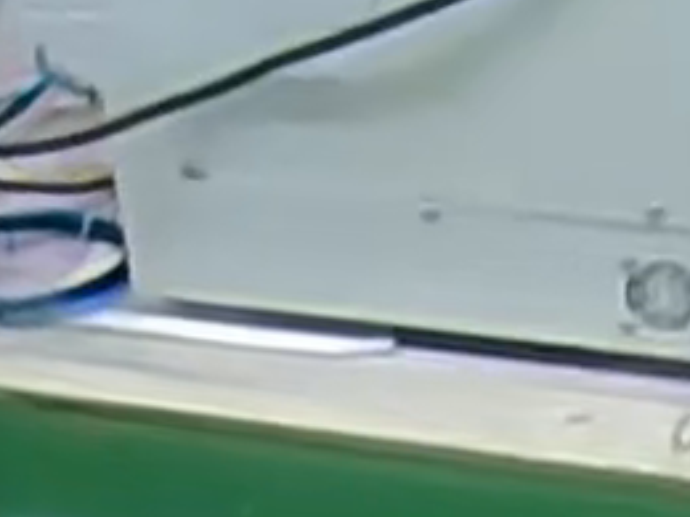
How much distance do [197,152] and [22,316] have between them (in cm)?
13.3

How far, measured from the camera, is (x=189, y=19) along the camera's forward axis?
84.3cm

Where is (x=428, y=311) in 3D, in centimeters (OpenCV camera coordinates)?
(3.7, 2.3, 87.6)

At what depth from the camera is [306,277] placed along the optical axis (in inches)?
34.72

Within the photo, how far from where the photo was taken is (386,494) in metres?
0.94

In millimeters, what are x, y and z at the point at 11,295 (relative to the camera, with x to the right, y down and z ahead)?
(-159, 17, 958)

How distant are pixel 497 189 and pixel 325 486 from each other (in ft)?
0.61

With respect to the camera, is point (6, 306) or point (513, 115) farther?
point (6, 306)

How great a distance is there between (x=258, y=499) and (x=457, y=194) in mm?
189

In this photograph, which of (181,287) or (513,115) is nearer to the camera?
(513,115)

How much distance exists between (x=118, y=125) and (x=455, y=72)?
0.16 metres

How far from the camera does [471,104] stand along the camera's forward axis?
0.82 meters

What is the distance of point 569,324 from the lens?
85.0cm

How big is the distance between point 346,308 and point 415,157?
0.304 feet

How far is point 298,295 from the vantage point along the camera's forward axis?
0.89m

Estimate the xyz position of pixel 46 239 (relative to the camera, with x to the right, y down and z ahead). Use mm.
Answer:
(-146, -9, 979)

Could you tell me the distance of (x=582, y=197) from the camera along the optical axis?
811 mm

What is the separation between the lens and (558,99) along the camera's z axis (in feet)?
2.62

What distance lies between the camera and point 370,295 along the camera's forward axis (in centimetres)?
87.8

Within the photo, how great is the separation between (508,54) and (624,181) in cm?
7.0
